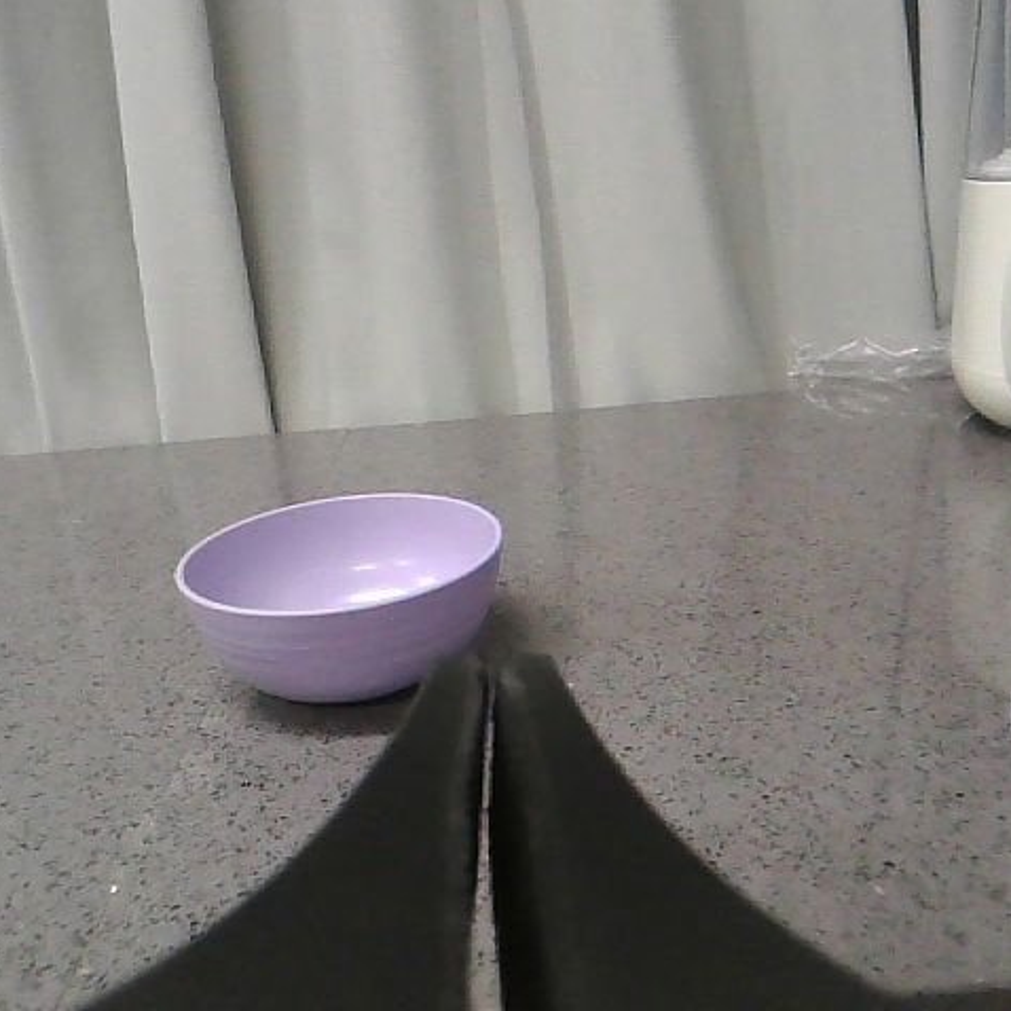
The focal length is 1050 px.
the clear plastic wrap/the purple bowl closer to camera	the purple bowl
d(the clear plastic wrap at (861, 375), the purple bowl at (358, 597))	549 millimeters
